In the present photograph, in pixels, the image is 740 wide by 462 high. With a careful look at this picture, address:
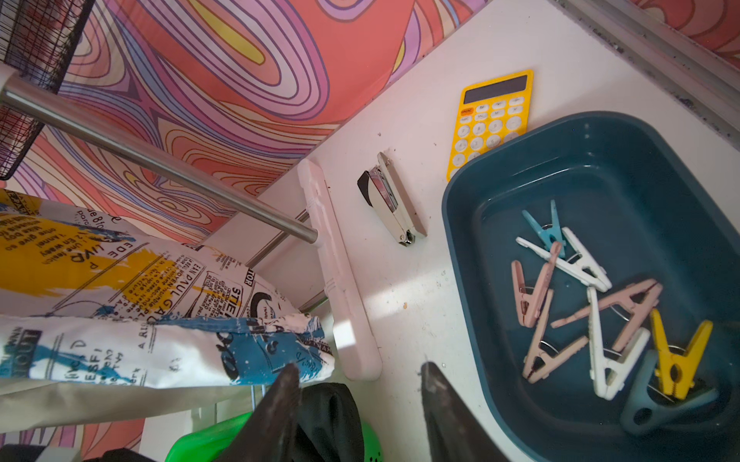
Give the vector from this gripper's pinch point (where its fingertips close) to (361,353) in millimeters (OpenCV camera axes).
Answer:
(4, 89, 220)

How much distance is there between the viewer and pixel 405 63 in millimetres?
508

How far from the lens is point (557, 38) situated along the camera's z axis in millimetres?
333

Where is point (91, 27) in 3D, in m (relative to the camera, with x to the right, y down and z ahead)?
(-0.413, -0.296, 0.402)

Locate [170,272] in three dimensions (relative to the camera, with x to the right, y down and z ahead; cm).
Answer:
(-17.5, 3.7, 24.3)

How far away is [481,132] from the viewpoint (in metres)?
0.338

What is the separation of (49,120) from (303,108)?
16.23 inches

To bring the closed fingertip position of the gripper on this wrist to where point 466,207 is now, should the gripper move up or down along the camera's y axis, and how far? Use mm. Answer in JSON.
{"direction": "up", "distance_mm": 76}

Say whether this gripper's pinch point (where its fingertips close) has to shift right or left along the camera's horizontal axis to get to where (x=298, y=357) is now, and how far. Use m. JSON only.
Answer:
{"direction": "left", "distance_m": 0.044}

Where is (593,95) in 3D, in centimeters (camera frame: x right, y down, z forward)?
(26.2, -13.9, 28.6)

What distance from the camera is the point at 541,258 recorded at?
262 mm

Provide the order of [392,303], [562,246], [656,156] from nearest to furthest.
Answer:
[656,156]
[562,246]
[392,303]

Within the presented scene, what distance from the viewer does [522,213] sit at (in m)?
0.281

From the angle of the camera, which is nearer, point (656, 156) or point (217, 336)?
point (217, 336)

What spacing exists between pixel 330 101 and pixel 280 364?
0.501 meters

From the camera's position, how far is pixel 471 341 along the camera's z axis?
0.223m

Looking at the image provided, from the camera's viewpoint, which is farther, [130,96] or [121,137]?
[130,96]

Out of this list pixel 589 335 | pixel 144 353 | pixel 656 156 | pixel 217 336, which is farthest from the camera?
pixel 589 335

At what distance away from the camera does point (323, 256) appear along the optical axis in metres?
0.401

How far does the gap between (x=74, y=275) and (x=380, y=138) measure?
1.390 ft

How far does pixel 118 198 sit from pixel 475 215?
85.3cm

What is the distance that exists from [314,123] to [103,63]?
0.369 meters

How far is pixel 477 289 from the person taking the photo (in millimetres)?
266

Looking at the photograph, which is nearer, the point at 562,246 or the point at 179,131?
the point at 562,246

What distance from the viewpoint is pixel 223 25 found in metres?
0.428

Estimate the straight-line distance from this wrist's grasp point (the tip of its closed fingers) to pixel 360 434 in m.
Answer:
0.189

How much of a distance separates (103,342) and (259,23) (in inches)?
18.93
